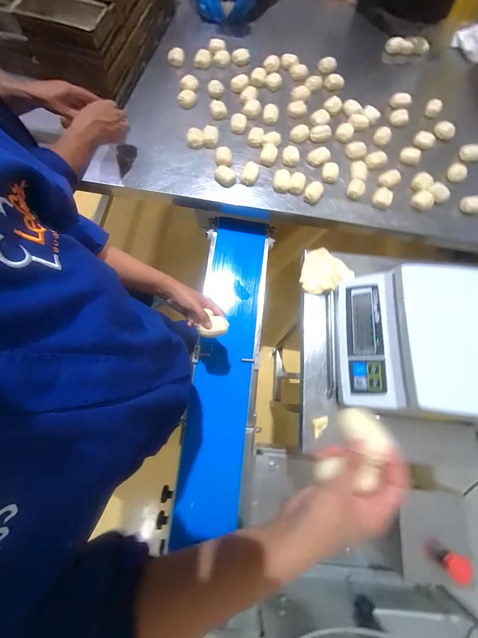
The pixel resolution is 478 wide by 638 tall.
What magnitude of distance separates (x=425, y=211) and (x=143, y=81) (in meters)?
0.999

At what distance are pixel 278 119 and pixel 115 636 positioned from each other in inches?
44.04

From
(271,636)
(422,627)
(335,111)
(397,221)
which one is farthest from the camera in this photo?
(335,111)

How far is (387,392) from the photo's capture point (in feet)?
1.321

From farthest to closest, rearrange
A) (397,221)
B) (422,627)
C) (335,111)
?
(335,111), (397,221), (422,627)

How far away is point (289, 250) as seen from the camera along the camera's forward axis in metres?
1.443

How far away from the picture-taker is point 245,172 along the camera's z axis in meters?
0.703

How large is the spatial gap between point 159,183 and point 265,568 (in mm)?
804

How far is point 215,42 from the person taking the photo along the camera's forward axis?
837 mm

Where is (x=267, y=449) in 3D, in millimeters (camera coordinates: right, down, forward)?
(78, 356, 674)

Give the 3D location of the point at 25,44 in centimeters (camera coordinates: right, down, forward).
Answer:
(-59.7, -76.8, 69.2)

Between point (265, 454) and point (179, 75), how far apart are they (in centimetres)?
125.1

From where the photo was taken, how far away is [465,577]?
0.417 metres

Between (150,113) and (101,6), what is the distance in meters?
0.224

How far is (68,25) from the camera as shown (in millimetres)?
612

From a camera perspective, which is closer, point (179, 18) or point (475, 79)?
point (475, 79)

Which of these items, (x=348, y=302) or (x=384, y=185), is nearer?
(x=348, y=302)

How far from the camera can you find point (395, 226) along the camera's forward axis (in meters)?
0.695

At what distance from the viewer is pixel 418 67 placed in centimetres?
89.4

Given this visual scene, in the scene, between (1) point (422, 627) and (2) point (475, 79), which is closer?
(1) point (422, 627)

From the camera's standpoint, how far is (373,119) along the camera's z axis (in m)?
0.779

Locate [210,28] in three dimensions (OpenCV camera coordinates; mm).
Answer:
(-106, -1084, 922)

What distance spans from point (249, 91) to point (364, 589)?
1.370 m
